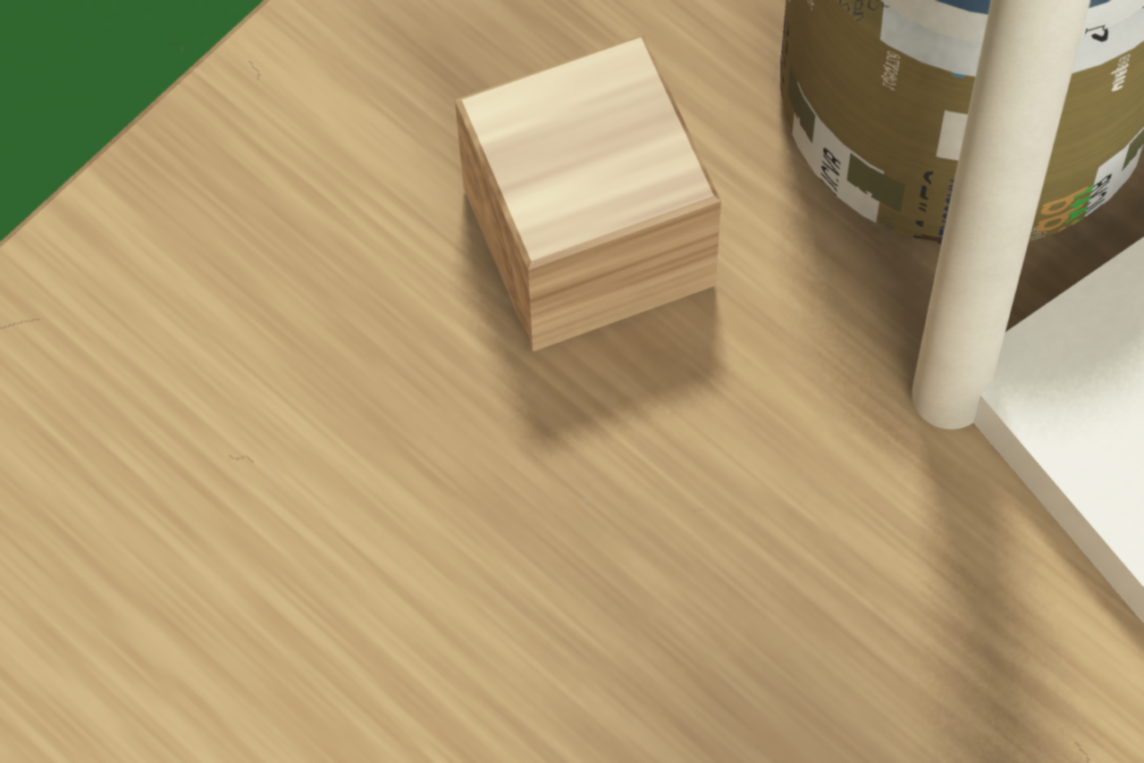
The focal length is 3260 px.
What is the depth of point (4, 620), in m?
0.67
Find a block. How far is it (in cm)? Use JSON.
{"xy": [589, 191], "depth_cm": 66.1}
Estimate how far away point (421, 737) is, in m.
0.66
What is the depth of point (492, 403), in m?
0.69
